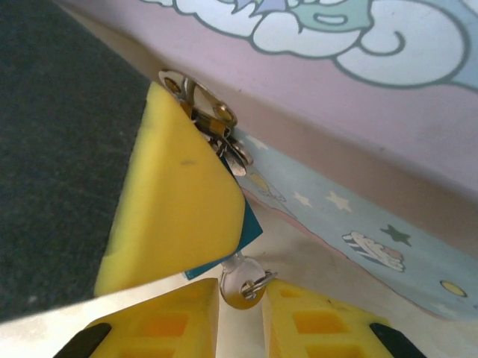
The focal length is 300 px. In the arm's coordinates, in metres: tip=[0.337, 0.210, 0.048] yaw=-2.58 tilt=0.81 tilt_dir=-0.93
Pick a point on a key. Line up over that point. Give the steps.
Key: at (239, 285)
Spot straight below the gripper: (241, 292)
Gap right in the picture ≈ -0.001 m
Gap up in the picture ≈ 0.002 m
Picture right, in the arm's axes = (cos(yaw), sin(yaw)) = (cos(-2.58), sin(-2.58)) = (-0.846, -0.533)
Picture up, in the arm's axes = (-sin(yaw), cos(yaw)) = (0.533, -0.846)
Move = gap right × picture right + gap up × picture up = -0.001 × (-0.846, -0.533) + 0.002 × (0.533, -0.846) = (0.002, -0.001) m
Target = tip + move = (0.337, 0.210) + (0.002, -0.001) = (0.339, 0.209) m
Distance to move = √(0.002² + (-0.001)²) = 0.002 m
Lined up before moving (within 0.02 m)? 0.002 < 0.02, so yes
